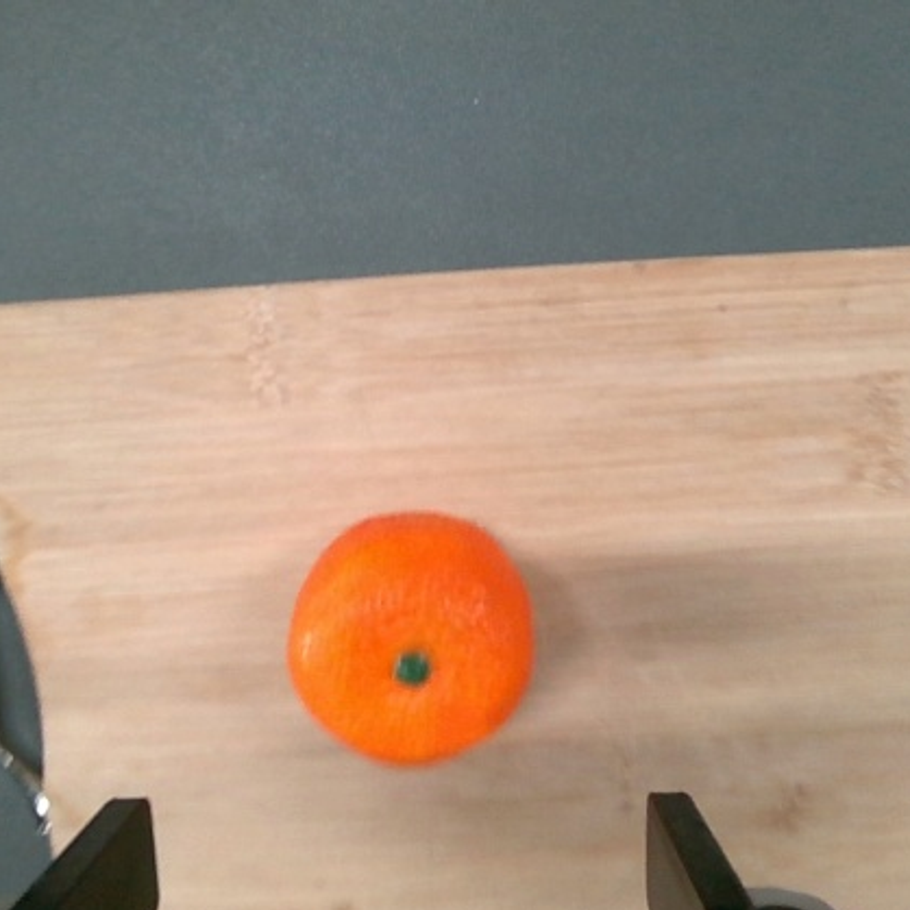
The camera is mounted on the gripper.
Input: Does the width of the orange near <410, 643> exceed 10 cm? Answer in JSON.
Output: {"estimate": false}
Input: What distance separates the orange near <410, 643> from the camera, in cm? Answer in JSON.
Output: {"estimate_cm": 21.5}
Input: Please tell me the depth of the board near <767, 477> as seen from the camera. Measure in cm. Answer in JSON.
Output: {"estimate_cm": 25.5}
